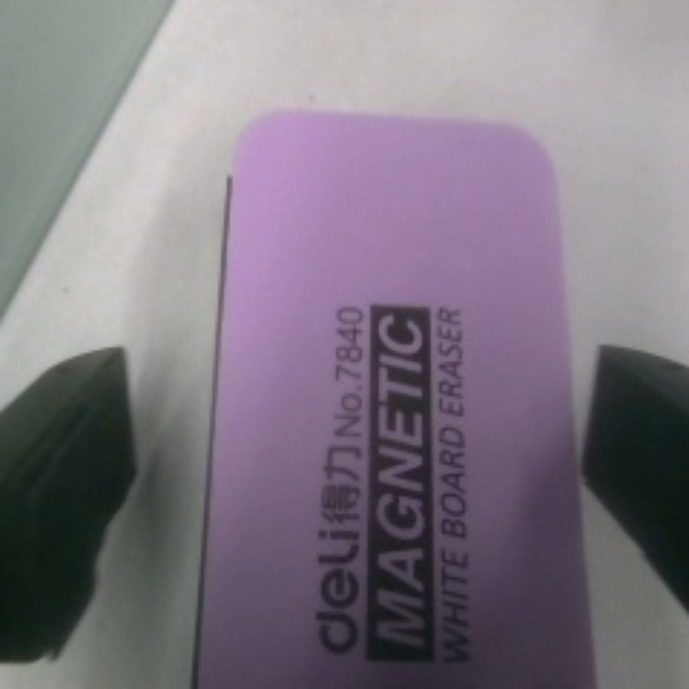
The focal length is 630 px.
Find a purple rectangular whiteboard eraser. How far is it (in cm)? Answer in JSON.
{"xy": [394, 566], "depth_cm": 8.2}
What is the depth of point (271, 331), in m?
0.089
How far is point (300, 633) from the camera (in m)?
0.079
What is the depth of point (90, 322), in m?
0.117
